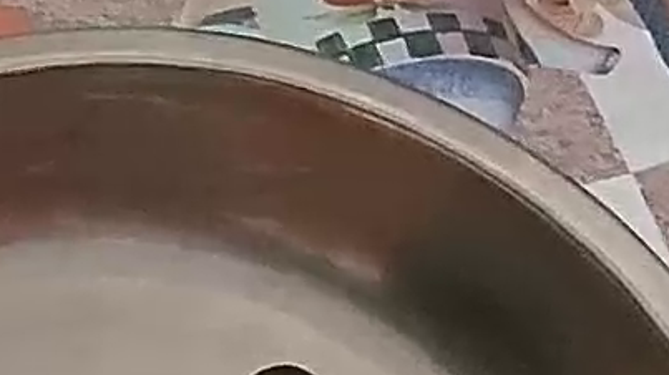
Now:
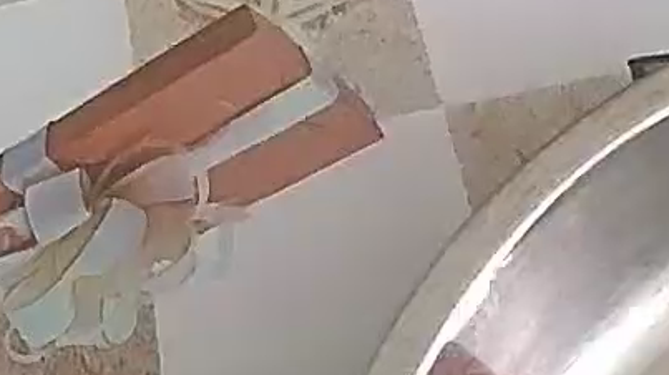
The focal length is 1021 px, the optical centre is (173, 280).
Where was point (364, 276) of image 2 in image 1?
out of view
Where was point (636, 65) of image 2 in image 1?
out of view
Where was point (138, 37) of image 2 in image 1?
out of view
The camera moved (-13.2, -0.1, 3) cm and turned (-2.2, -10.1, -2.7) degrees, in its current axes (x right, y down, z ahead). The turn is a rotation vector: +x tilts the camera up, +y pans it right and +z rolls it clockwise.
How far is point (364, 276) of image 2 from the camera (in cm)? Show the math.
In image 1: out of view, so can't triangulate
Depth ≈ 19.9 cm
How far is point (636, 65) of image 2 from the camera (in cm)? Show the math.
In image 1: out of view, so can't triangulate
Depth ≈ 19.9 cm
